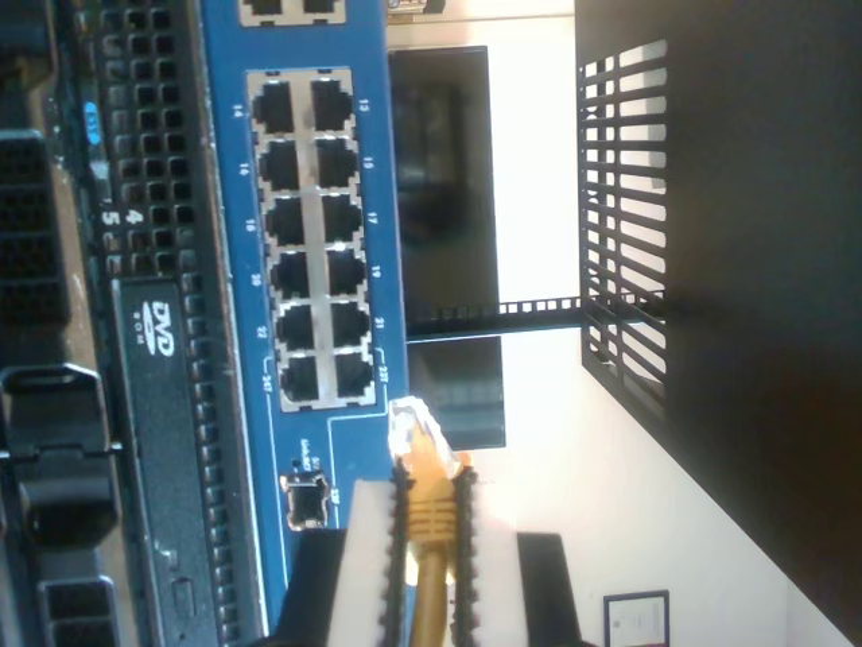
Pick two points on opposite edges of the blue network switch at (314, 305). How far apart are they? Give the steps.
Physical size ≈ 4.2 cm
Endpoints: (236, 311), (400, 300)
Apparent size = sqrt((400 - 236)^2 + (311 - 300)^2) = 164 px
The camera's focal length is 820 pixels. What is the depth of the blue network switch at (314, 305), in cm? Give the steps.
Depth = focal length * physical size / apparent size = 820 * 4.2 / 164 = 21.0 cm
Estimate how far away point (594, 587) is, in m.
3.91
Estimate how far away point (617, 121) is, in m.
0.51
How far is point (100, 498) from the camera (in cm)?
20.9
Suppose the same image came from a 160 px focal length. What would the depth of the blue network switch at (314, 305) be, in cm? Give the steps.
Depth = focal length * physical size / apparent size = 160 * 4.2 / 164 = 4.1 cm
